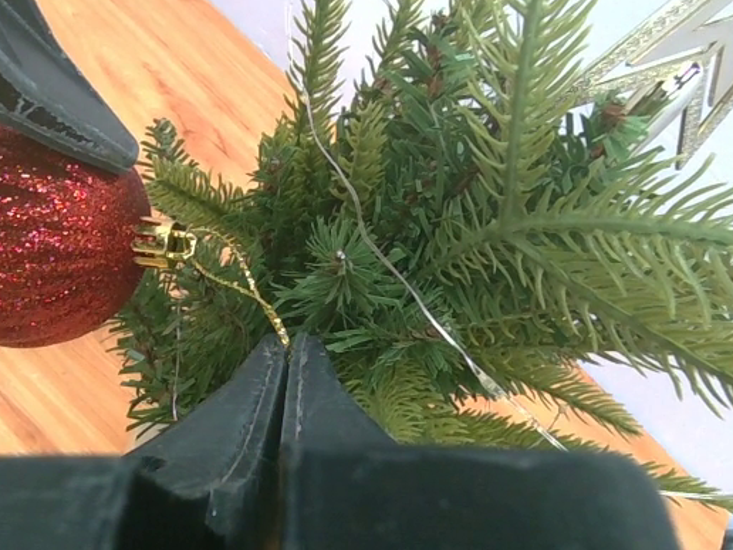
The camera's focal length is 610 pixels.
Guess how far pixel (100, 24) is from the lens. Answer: approx. 58.7 cm
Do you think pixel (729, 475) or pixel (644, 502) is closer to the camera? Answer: pixel (644, 502)
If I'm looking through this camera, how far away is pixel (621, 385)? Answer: approx. 67.8 cm
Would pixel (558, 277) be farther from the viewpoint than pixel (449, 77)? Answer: no
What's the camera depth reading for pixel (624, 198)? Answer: approx. 11.9 cm
